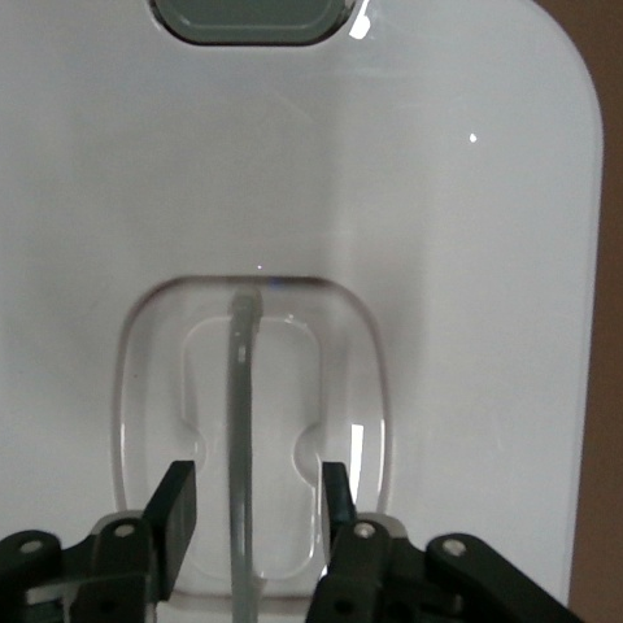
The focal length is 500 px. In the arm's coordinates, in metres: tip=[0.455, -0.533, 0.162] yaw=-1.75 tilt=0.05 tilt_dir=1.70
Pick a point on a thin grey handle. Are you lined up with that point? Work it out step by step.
Thin grey handle: pixel (243, 391)
Spot straight below the gripper: (265, 468)
Offset right in the picture ≈ -0.007 m
Offset up in the picture ≈ 0.031 m
Picture right, in the arm's axes = (cos(yaw), sin(yaw)) = (cos(-1.75), sin(-1.75)) = (-0.178, -0.984)
Picture up, in the arm's axes = (-sin(yaw), cos(yaw)) = (0.984, -0.178)
Move = offset right × picture right + offset up × picture up = -0.007 × (-0.178, -0.984) + 0.031 × (0.984, -0.178) = (0.032, 0.001) m
New position = tip + move = (0.455, -0.533) + (0.032, 0.001) = (0.487, -0.532) m
Length of the move = √(0.032² + 0.001²) = 0.032 m
Lined up (within 0.02 m)? 0.032 ≥ 0.02, so no
